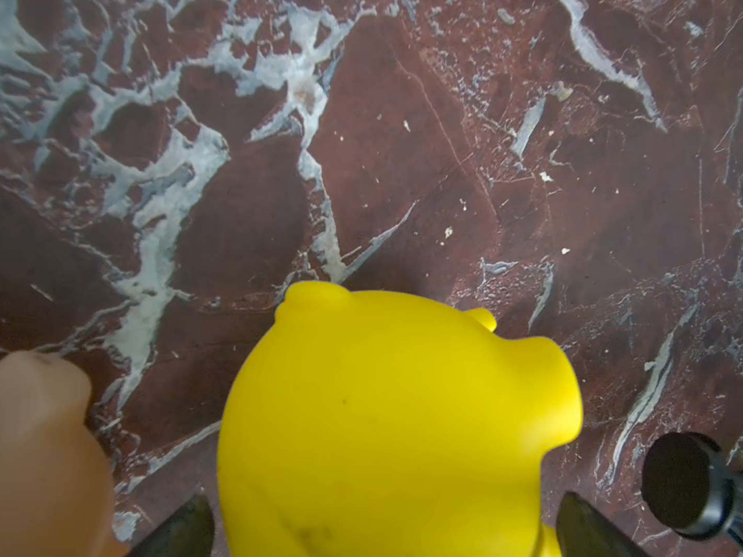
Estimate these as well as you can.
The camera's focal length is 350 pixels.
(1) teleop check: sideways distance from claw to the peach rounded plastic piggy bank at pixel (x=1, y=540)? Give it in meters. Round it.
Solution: left 0.09
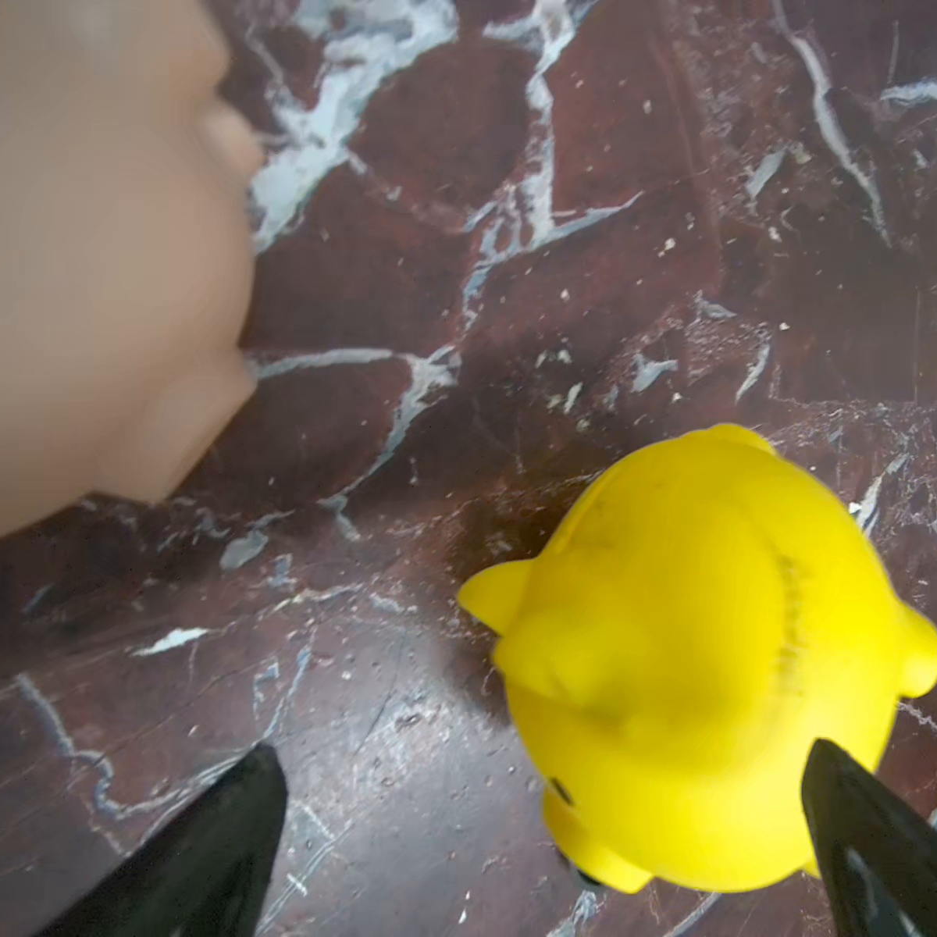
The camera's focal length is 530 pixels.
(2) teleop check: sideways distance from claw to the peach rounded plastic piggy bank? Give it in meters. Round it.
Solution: left 0.06
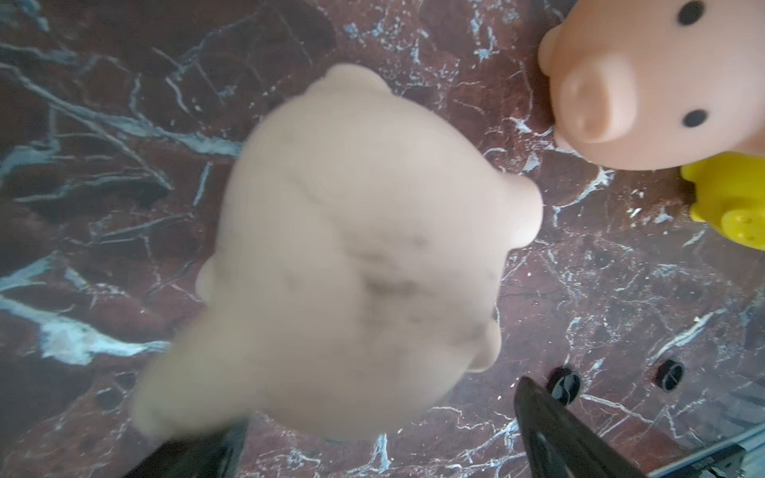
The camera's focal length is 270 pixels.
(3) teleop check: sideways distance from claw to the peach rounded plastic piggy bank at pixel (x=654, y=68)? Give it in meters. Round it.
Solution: right 0.11
